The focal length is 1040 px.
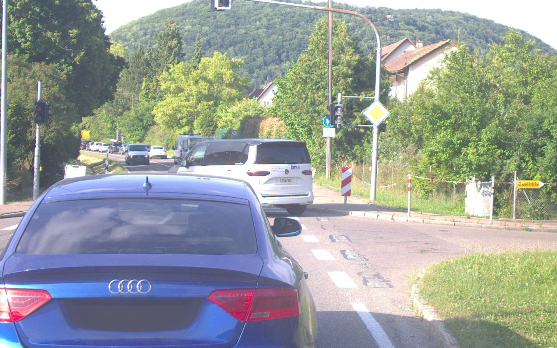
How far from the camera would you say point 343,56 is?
52972 mm

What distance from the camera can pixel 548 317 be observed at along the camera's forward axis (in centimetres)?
926

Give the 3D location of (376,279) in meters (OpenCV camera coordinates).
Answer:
(1.21, 1.30, 12.86)

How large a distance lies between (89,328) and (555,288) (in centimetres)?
798

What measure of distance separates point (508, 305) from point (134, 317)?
602 centimetres

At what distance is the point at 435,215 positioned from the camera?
26.8m

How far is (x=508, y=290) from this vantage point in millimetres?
11185

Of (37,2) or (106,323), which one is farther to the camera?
(37,2)

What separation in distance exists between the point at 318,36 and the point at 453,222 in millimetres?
30753

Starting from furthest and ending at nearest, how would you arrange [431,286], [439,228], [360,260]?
[439,228] > [360,260] > [431,286]

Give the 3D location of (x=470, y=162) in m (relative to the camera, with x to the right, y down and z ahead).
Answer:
(4.99, -0.31, 27.14)

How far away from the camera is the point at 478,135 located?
90.5 feet

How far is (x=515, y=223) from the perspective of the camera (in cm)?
2542

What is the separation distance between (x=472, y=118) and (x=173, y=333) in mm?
24176

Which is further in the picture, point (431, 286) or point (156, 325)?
point (431, 286)

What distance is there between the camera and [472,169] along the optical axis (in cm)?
2738

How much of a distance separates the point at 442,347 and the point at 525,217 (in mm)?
19338

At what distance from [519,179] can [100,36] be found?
159 ft

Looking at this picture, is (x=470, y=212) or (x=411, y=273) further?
(x=470, y=212)

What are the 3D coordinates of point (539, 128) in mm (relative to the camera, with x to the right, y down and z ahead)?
(6829, -1183, 27297)

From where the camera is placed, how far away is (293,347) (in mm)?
4712

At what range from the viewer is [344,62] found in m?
53.8

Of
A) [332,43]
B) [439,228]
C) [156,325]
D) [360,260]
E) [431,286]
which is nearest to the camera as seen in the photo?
[156,325]
